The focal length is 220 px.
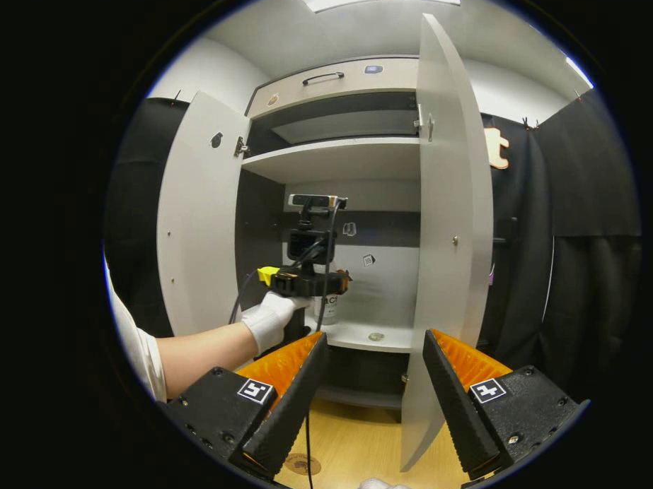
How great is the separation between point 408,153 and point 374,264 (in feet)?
1.387

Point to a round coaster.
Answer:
(303, 463)

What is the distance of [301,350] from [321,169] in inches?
22.26

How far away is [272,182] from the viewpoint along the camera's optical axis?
0.714 meters

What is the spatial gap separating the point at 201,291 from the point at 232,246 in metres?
0.172

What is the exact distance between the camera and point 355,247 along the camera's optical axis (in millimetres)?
717

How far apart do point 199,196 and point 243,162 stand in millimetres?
194

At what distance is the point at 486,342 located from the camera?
2.406 ft

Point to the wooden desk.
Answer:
[357,449]

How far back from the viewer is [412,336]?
0.465 metres

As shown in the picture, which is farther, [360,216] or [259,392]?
[360,216]

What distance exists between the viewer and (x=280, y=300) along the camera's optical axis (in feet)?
1.086

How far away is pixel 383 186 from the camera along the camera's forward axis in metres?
0.661

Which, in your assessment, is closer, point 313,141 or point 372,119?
point 372,119

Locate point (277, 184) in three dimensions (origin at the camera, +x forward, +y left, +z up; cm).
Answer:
(74.5, 18.9, 25.2)

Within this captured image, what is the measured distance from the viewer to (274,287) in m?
0.341

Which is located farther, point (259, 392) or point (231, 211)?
point (231, 211)

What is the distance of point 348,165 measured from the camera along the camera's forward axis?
53.6 centimetres

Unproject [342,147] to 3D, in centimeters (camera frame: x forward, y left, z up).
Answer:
(41.1, -2.3, 23.7)
